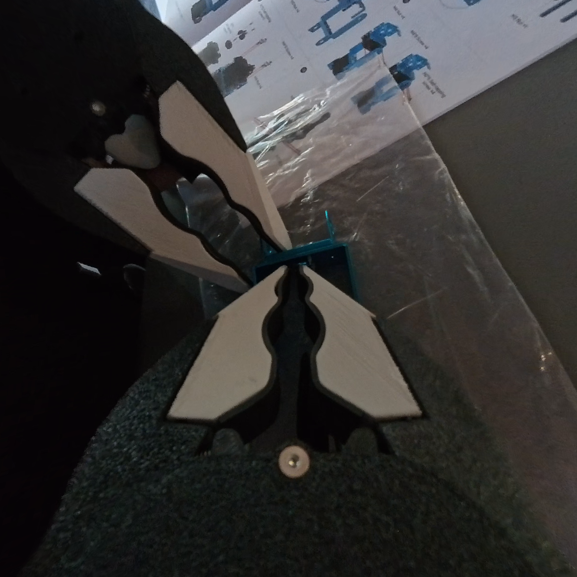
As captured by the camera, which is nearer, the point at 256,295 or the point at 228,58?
the point at 256,295

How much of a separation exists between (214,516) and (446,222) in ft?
0.545

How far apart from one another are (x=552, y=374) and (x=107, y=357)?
25.9 cm

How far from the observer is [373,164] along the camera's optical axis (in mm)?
173

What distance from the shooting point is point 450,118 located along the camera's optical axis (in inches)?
6.43

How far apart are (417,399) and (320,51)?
260mm

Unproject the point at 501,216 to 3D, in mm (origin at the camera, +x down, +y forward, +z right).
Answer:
(-39, 140, 117)

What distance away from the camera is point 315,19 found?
0.218 metres

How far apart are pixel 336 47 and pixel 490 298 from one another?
21.7 centimetres

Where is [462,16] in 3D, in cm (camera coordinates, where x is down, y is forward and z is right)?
(-18.3, 17.7, 11.8)

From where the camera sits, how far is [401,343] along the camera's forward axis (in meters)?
0.082

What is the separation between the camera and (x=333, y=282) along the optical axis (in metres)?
0.161

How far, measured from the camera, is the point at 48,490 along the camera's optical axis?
144mm

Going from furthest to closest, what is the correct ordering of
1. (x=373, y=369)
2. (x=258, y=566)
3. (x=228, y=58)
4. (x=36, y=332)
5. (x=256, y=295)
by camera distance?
(x=228, y=58) → (x=36, y=332) → (x=256, y=295) → (x=373, y=369) → (x=258, y=566)

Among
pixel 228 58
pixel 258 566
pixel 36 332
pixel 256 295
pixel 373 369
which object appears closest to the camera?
pixel 258 566

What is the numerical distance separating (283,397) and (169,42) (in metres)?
0.183

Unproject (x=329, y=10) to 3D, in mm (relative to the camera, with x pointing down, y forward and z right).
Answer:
(-222, 215, 34)

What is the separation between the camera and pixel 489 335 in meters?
0.129

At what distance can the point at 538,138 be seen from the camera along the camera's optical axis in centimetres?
14.3

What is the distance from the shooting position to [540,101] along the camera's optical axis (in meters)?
0.148

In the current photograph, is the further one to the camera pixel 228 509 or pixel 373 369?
pixel 373 369

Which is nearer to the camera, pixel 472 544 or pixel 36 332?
pixel 472 544

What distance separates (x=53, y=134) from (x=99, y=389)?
0.148 m
